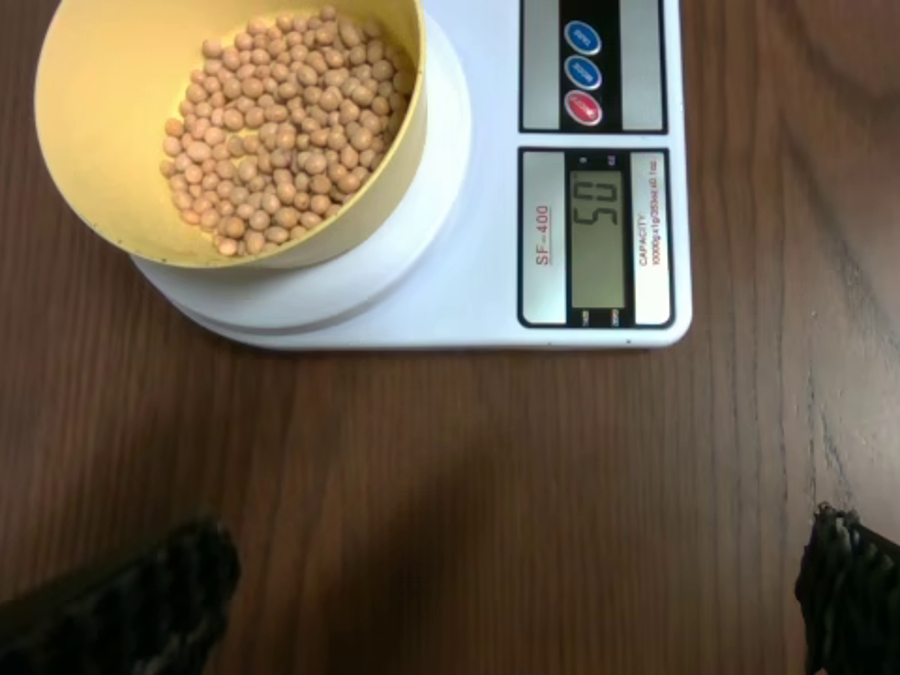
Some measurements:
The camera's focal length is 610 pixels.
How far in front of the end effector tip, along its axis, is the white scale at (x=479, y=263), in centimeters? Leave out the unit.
13.5
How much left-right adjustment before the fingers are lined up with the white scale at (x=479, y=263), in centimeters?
left: 1.5
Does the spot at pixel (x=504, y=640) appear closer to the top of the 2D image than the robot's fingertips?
no
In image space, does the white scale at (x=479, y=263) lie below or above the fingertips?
above
